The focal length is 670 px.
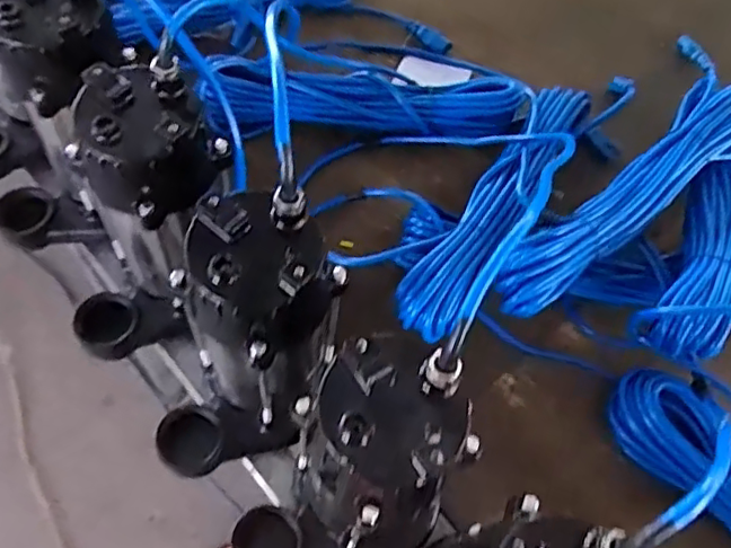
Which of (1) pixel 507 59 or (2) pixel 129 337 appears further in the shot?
(1) pixel 507 59

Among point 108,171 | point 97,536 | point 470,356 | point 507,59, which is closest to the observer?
point 108,171

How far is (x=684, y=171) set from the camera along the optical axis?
0.646 meters

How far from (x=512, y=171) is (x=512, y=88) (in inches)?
4.70

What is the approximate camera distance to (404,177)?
0.754 meters

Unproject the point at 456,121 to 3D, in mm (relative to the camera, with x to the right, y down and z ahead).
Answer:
(99, -166, 729)

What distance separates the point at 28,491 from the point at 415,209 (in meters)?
1.096

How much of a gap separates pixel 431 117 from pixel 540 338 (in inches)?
10.31

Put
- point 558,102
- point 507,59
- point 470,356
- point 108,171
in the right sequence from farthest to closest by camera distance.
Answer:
point 507,59
point 558,102
point 470,356
point 108,171

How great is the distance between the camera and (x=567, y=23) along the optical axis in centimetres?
86.0

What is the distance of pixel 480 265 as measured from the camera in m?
0.586

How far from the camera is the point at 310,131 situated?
2.501 ft

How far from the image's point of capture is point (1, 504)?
132.8 centimetres

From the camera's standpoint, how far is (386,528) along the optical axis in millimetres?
519

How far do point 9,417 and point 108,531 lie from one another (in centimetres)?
31.3

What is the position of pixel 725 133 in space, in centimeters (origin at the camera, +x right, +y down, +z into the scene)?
(35.1, -13.7, 65.4)

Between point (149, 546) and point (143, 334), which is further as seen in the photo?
point (149, 546)

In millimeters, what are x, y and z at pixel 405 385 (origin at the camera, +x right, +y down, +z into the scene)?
(22, 62, 375)

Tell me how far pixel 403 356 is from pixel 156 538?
118.3cm

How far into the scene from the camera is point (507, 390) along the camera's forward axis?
625mm

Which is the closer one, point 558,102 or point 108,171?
point 108,171

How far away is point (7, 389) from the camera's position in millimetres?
1401

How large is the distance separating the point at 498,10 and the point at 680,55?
241 millimetres
